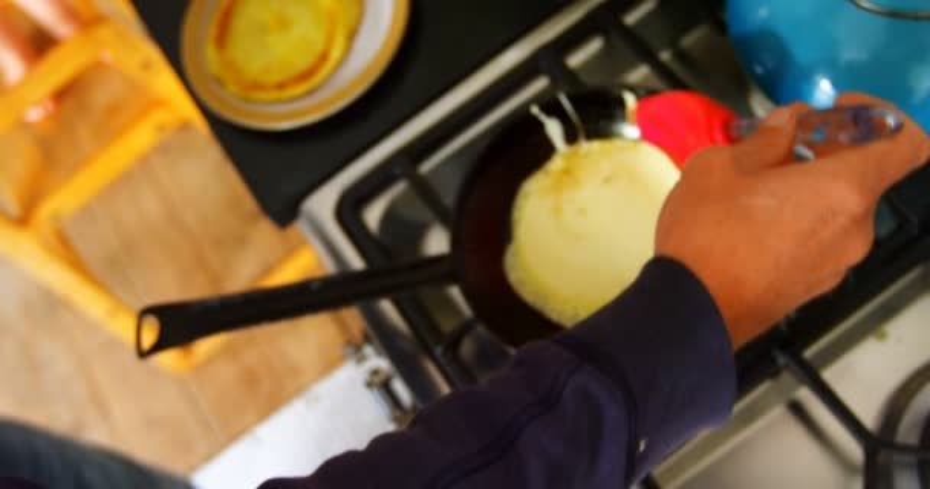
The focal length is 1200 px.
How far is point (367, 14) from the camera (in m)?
0.967
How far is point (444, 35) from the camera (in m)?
0.937
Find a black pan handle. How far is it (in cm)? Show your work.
Pixel: (277, 301)
Edges: (136, 332), (451, 265)
Span in the image = √((451 − 136)² + (332 − 265)²) = 322 px
Physical span ≈ 19.3 cm
Distance from the camera = focal length × physical span ÷ span in the image = 1200 × 19.3 ÷ 322 = 71.9 cm
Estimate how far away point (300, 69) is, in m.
0.967
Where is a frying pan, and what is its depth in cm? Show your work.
Pixel: (453, 266)
Edges: (141, 353), (646, 92)
Span in the image = √((646 − 141)² + (353 − 92)²) = 568 px
Physical span ≈ 38.9 cm
Distance from the camera = focal length × physical span ÷ span in the image = 1200 × 38.9 ÷ 568 = 82.2 cm
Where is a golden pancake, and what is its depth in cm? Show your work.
Pixel: (586, 225)
Edges: (531, 304), (644, 142)
Span in the image = √((644 − 531)² + (304 − 142)²) = 198 px
Physical span ≈ 13.5 cm
Distance from the camera = focal length × physical span ÷ span in the image = 1200 × 13.5 ÷ 198 = 81.8 cm
